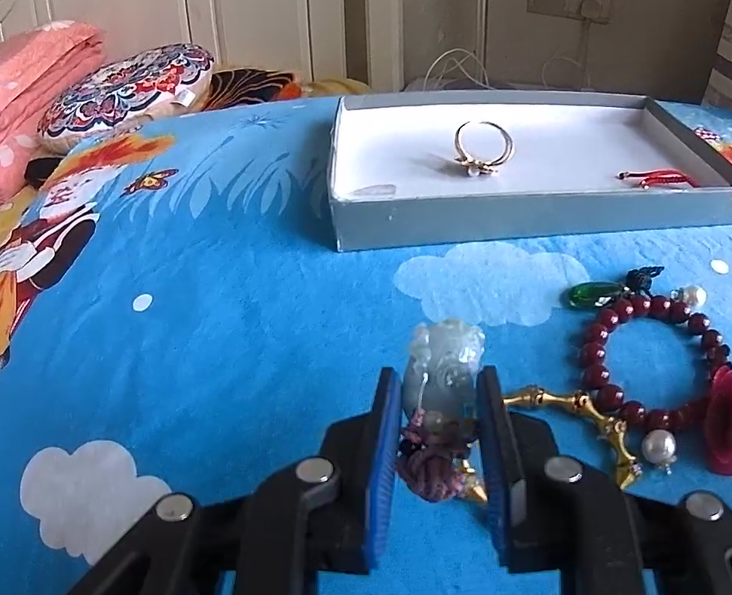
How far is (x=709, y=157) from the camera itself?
27.6 centimetres

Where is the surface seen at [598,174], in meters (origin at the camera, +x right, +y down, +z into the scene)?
(0.167, -0.089, 0.298)

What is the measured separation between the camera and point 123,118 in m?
0.638

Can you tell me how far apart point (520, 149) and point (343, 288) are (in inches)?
7.43

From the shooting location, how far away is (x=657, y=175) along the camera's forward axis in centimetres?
27.6

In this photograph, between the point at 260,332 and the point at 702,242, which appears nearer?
the point at 260,332

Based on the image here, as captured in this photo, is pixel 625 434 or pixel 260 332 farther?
pixel 260 332

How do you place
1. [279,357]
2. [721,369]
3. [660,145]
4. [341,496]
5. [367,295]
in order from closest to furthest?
[341,496], [721,369], [279,357], [367,295], [660,145]

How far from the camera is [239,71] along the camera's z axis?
874mm

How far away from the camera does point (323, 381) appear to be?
0.644 ft

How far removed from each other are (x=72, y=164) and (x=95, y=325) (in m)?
0.251

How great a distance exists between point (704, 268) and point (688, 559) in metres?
0.238

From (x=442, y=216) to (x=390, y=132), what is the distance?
0.141 meters

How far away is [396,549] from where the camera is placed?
14.1 cm

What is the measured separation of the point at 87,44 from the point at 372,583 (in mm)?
1326

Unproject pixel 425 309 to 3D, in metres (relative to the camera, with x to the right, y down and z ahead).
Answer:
(0.028, 0.006, 0.220)

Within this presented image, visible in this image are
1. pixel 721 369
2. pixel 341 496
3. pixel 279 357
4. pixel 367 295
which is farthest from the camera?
pixel 367 295

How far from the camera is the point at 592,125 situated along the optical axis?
0.354 m

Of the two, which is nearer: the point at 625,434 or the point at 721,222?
the point at 625,434

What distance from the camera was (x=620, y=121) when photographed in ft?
1.172

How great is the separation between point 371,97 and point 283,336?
0.230 metres

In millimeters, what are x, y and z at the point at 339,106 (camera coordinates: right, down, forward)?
(-24, -147, 340)

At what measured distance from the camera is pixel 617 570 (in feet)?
0.154
